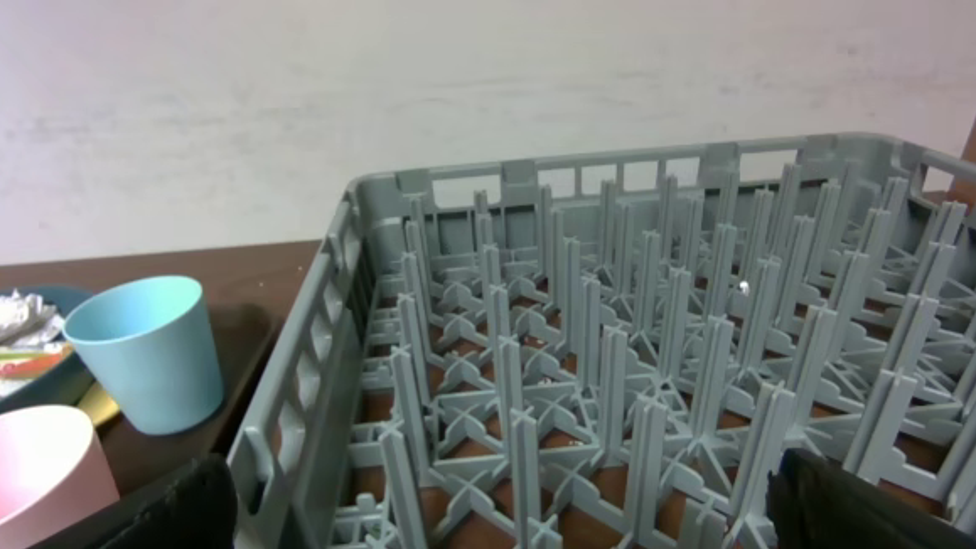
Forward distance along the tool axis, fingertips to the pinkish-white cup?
12.2 centimetres
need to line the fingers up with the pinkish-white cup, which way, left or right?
left
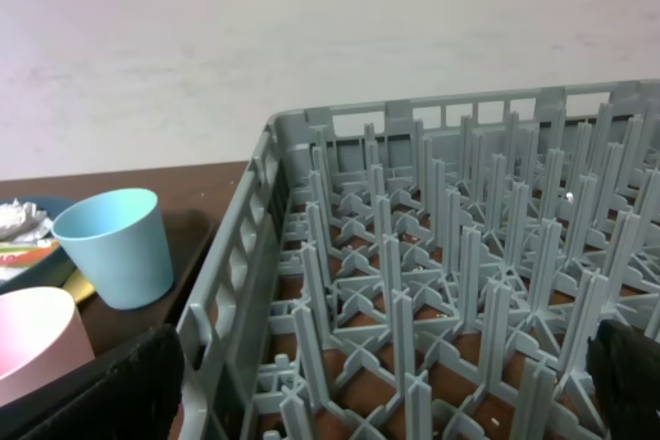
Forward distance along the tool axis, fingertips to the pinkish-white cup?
12.2 centimetres
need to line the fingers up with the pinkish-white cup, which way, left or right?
left
